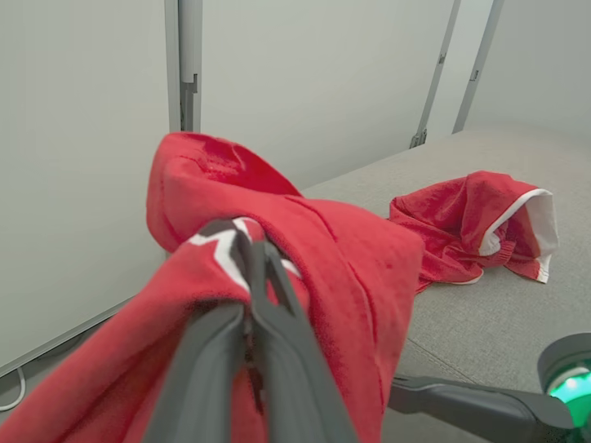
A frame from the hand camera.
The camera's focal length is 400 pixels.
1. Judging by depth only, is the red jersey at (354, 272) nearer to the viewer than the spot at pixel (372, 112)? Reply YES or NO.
YES.
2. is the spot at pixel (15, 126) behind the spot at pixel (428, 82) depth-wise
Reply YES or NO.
NO.
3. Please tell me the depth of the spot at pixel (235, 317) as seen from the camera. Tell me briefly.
Looks like 3.0 inches.
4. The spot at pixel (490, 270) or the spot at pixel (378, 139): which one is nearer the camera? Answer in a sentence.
It looks like the spot at pixel (490, 270) is nearer.
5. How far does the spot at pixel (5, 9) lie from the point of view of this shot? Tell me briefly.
Approximately 17.4 inches.
